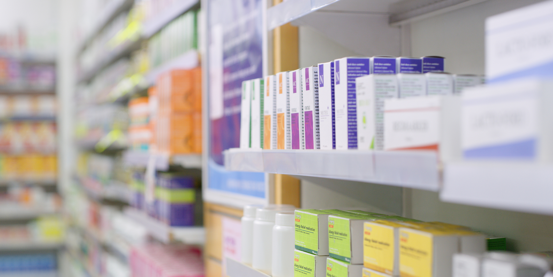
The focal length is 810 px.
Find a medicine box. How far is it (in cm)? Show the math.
Location: (347, 98)
Edges: (344, 148), (352, 56)
Apparent span = √((352 - 344)² + (148 - 56)²) = 92 px
Physical span ≈ 13.3 cm
Depth = focal length × physical span / apparent span = 810 × 13.3 / 92 = 117.1 cm
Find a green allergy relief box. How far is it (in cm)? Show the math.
Location: (348, 236)
Edges: (341, 260), (354, 214)
Apparent span = √((354 - 341)² + (260 - 214)²) = 48 px
Physical span ≈ 7.0 cm
Depth = focal length × physical span / apparent span = 810 × 7.0 / 48 = 118.1 cm
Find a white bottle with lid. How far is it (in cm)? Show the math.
Location: (265, 236)
Edges: (259, 270), (271, 205)
Apparent span = √((271 - 259)² + (270 - 205)²) = 66 px
Physical span ≈ 11.5 cm
Depth = focal length × physical span / apparent span = 810 × 11.5 / 66 = 141.1 cm
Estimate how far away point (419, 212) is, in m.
1.529
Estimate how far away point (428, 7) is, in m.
1.460
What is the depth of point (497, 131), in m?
0.900
